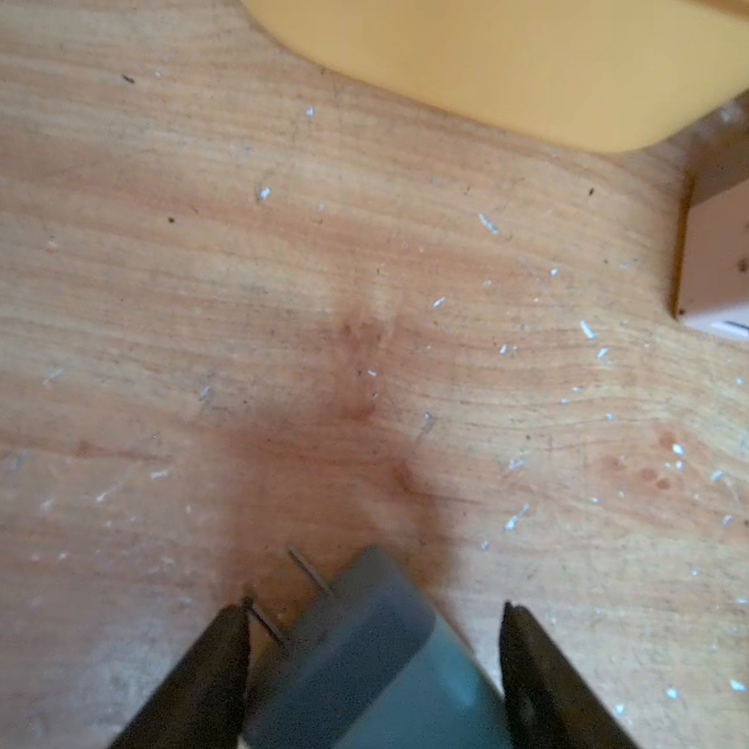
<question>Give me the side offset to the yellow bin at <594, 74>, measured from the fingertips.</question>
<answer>Right: 0.045 meters</answer>
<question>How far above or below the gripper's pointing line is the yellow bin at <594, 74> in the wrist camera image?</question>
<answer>Up: 0.099 meters</answer>
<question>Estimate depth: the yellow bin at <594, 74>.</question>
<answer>0.088 meters</answer>
